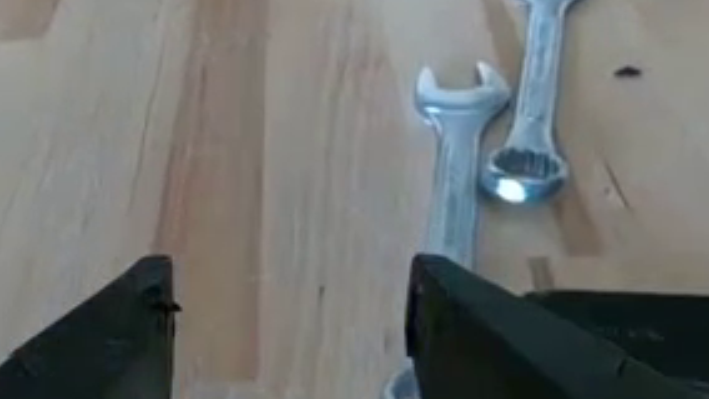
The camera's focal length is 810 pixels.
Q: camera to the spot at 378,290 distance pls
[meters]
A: 0.205 meters
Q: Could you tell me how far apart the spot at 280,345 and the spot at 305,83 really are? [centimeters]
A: 10.9 centimeters
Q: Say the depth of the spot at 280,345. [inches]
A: 7.6 inches
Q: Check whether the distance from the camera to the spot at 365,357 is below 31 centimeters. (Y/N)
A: Y
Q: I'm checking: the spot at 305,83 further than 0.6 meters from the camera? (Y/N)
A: N
